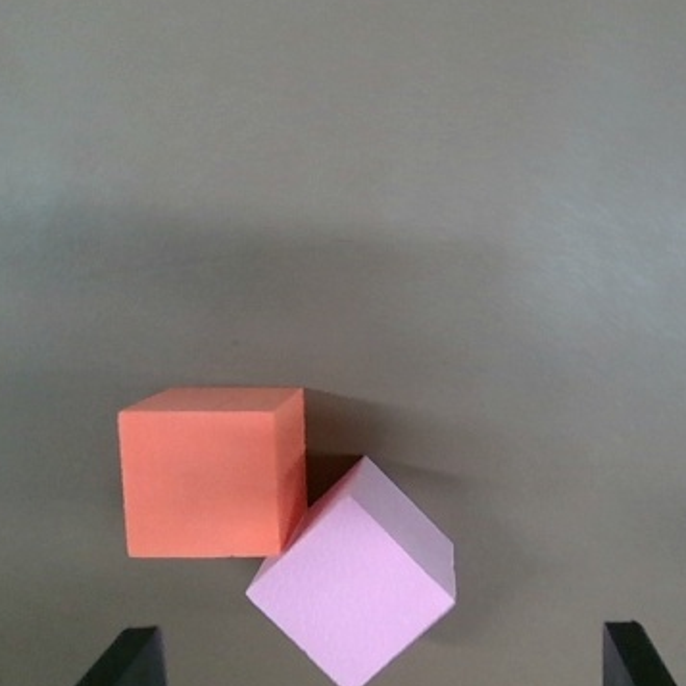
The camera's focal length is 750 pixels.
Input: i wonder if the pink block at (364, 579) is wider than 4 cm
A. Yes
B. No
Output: A
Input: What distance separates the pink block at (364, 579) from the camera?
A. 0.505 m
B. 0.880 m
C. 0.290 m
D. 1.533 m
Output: C
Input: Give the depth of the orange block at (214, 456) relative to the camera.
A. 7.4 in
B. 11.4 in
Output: B
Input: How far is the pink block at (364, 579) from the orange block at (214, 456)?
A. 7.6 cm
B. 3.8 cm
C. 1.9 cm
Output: A
